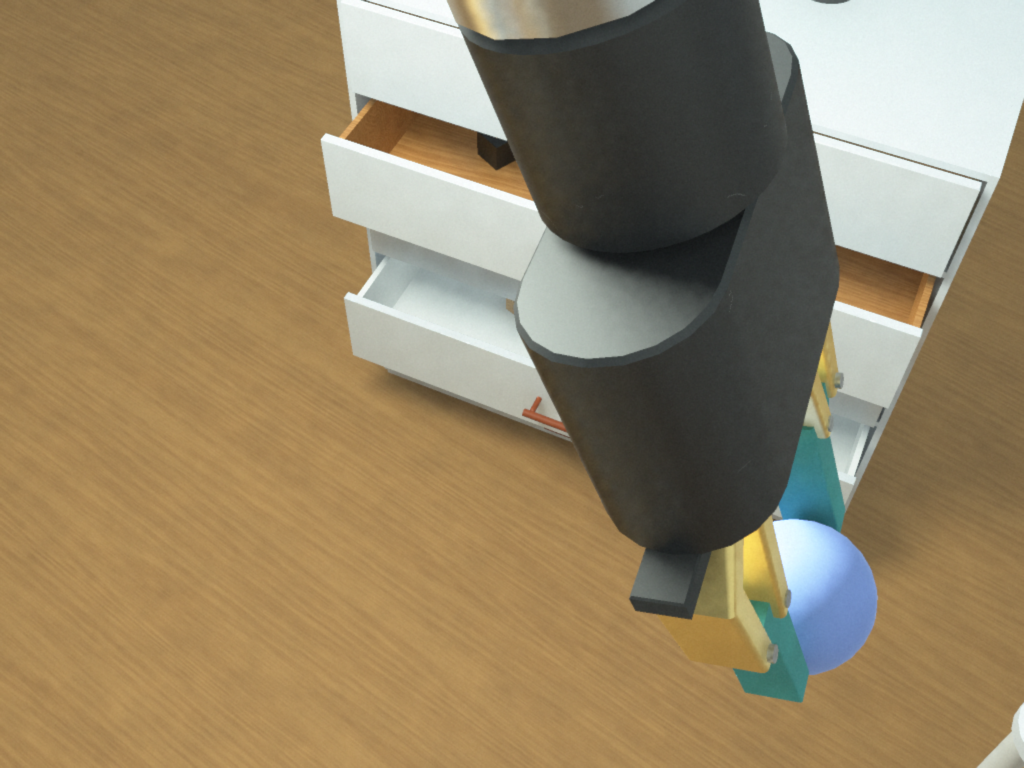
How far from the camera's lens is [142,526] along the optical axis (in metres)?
1.703

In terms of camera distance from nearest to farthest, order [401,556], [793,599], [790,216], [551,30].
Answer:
[551,30] < [790,216] < [793,599] < [401,556]

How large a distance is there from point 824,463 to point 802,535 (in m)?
0.021

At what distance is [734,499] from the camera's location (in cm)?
22.8

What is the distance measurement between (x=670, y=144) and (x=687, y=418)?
4.9 cm

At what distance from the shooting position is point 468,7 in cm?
18.2

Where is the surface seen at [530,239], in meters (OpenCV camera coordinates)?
(0.022, -0.169, 1.356)

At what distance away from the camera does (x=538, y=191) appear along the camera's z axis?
0.693 feet

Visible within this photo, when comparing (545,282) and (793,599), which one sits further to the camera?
(793,599)

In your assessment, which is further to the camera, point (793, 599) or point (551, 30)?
point (793, 599)

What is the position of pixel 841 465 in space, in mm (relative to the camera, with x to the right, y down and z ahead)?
(452, 112, 1595)

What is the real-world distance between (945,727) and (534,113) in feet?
5.039

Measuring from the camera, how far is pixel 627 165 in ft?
0.635

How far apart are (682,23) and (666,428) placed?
0.071 m

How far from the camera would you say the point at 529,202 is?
1.322 metres

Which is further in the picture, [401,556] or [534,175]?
[401,556]

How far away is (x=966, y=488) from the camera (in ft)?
5.751

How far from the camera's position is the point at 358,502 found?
1.730 metres

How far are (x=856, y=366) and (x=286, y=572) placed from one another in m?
0.848

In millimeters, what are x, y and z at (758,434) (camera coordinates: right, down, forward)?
(47, 10, 224)

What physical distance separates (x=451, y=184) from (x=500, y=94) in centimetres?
116.6

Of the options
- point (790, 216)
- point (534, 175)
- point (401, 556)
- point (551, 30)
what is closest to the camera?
point (551, 30)

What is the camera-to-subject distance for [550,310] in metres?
0.210
